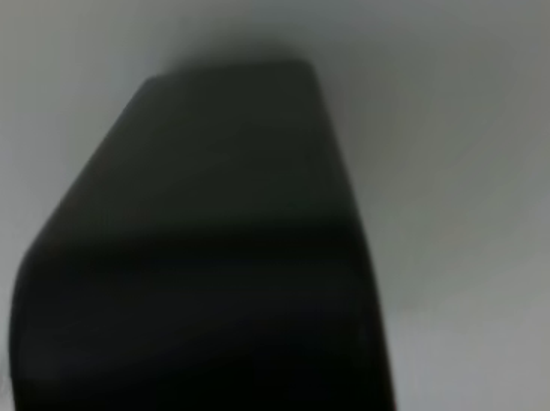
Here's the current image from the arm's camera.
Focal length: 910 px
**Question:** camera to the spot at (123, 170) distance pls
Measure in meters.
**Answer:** 0.112 m

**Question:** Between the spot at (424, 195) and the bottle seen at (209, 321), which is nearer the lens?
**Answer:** the bottle seen at (209, 321)

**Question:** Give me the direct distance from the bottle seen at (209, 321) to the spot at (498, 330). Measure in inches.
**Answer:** 4.3 in

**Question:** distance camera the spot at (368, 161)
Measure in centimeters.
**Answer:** 17.4 cm

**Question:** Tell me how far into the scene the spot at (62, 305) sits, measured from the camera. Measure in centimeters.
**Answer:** 9.0 cm

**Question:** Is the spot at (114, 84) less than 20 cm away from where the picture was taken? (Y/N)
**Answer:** Y

